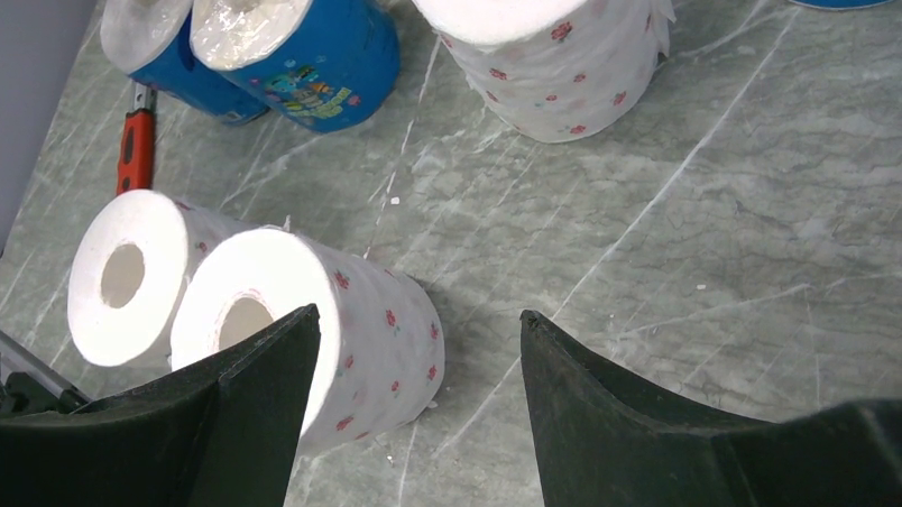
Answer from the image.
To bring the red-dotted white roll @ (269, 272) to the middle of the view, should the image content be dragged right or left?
right
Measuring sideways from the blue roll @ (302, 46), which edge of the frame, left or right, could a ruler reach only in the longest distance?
right
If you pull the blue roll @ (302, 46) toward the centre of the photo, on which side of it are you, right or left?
right
